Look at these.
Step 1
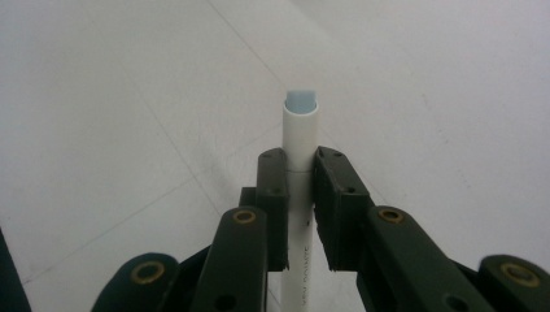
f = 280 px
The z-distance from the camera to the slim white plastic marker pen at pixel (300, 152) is 10 cm.
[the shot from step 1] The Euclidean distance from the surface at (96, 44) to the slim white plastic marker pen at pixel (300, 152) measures 21 cm.
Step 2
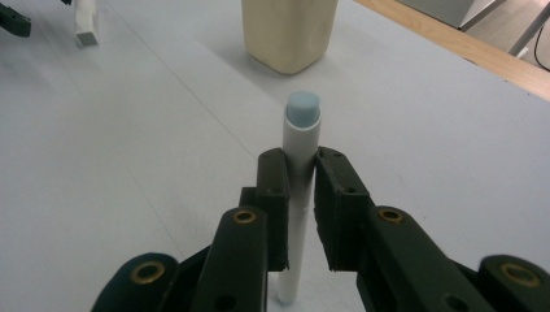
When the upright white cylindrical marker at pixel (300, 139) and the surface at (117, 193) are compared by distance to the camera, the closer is the upright white cylindrical marker at pixel (300, 139).
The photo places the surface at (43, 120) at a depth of 27 cm.
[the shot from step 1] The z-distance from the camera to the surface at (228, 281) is 5 cm.
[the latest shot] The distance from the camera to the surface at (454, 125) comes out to 28 cm.
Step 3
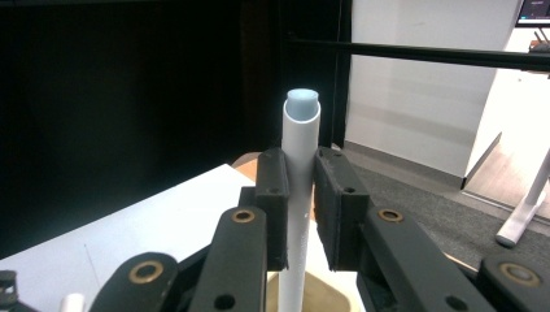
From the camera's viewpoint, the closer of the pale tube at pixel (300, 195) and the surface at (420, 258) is the surface at (420, 258).
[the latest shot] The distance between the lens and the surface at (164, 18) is 100 cm.
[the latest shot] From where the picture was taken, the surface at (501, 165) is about 165 cm away.
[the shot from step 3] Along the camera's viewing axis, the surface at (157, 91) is 109 cm out.
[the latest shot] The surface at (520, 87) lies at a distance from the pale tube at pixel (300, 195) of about 376 cm.
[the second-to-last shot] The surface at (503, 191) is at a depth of 24 cm.
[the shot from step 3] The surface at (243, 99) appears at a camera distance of 139 cm.
